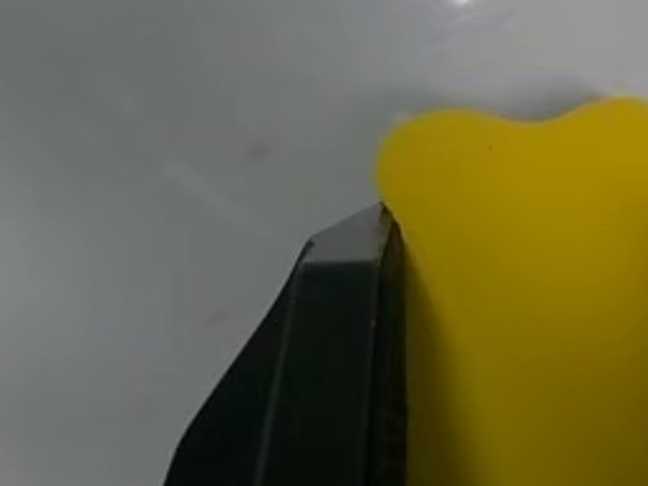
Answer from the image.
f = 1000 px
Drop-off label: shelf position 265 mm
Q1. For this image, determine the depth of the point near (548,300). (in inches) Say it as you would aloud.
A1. Three inches.

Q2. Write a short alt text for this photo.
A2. A dark gripper finger beside a smooth yellow object on a pale grey surface.

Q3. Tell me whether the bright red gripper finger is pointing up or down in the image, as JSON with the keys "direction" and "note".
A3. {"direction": "up", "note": "The gripper finger is black or dark grey, not bright red."}

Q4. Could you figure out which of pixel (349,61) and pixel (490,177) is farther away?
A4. Pixel (349,61).

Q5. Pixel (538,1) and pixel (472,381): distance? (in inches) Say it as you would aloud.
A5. Two inches.

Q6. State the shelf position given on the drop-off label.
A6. 265 mm

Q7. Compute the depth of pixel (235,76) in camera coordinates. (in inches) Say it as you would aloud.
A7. Five inches.

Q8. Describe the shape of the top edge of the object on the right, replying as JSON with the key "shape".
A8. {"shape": "wavy, with rounded bumps and a shallow dip between them"}

